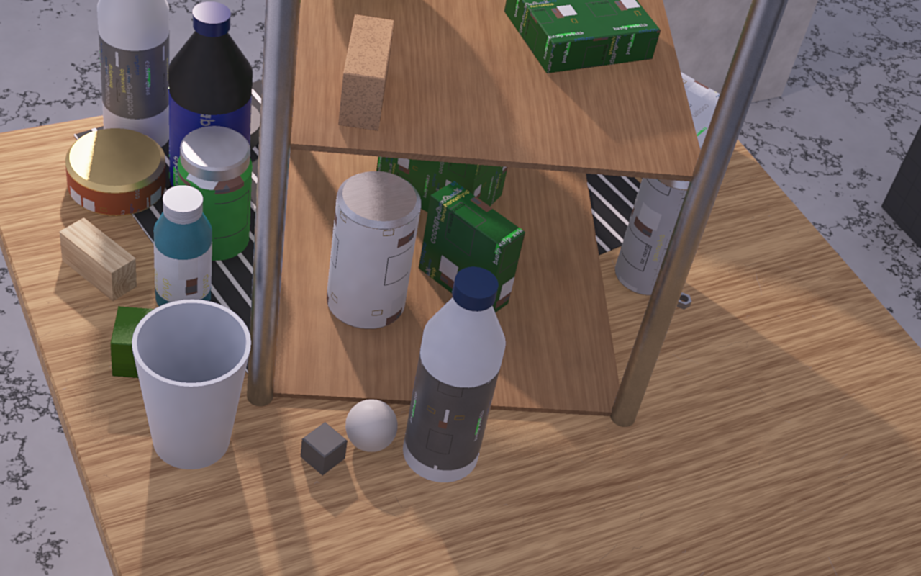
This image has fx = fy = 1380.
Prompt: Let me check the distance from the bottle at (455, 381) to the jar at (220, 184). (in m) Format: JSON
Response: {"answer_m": 0.283}

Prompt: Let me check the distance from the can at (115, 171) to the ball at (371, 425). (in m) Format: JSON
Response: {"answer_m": 0.343}

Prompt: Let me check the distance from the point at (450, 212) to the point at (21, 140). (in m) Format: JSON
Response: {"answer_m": 0.415}

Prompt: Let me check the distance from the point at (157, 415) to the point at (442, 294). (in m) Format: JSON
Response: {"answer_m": 0.296}

